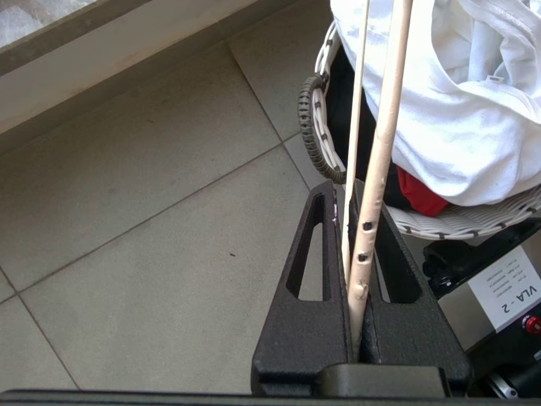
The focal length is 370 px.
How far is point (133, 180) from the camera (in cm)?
76.0
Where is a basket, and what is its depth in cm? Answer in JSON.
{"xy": [463, 223], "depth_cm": 49.4}
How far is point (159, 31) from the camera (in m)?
0.62
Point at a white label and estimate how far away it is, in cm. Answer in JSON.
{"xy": [508, 288], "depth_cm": 57.2}
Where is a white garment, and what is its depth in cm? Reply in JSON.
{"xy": [505, 105], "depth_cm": 37.9}
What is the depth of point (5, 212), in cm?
74.0
